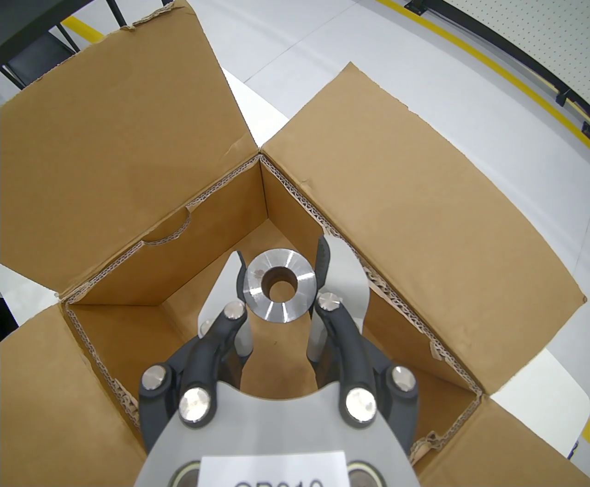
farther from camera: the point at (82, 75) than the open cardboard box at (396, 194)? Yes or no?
No.

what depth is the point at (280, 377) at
31.1 cm, roughly.

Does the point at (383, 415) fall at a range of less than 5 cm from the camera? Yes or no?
No.

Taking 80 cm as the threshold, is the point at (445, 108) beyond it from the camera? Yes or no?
Yes.

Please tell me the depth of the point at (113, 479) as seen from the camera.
14.6 cm, roughly.

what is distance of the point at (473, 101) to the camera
128.8 cm from the camera.

